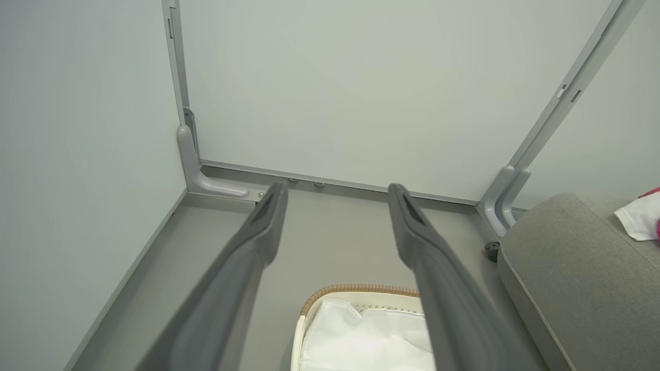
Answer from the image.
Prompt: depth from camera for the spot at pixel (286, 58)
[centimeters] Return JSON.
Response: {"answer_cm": 59.6}

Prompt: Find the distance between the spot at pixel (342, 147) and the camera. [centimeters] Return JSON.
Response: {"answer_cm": 74.2}

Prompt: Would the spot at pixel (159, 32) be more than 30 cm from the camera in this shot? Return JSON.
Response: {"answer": true}

